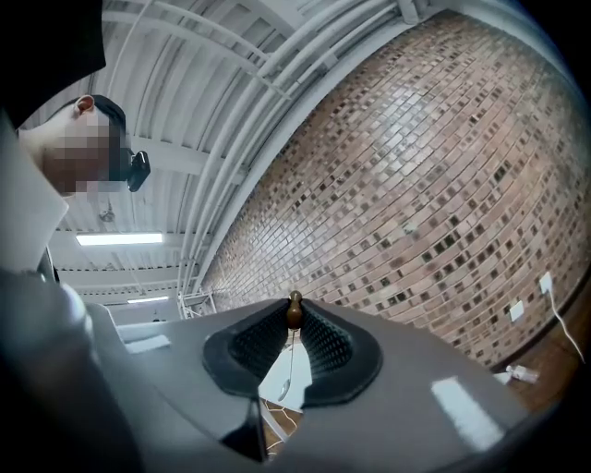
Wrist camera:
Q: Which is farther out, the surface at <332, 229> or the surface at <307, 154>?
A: the surface at <307, 154>
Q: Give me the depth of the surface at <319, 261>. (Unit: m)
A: 0.974m
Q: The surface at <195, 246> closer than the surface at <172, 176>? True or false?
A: false
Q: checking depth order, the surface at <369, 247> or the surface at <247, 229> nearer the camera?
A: the surface at <369, 247>
